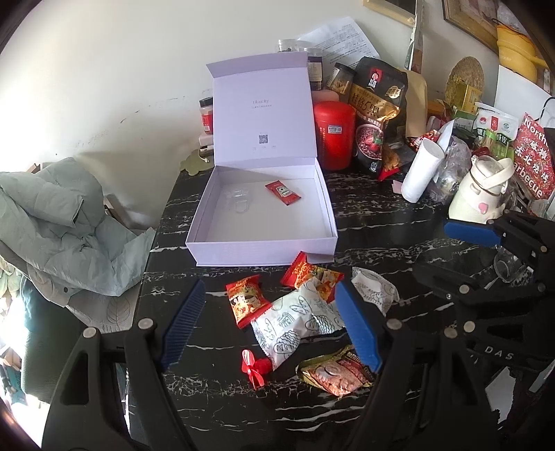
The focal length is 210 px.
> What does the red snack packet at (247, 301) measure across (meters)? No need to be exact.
0.05 meters.
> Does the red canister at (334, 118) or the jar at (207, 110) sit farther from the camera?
The jar.
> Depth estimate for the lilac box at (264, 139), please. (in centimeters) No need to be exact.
43 centimeters.
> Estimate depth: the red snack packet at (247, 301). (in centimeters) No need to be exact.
26 centimeters.
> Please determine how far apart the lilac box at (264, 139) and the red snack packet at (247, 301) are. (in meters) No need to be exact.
0.32 meters.
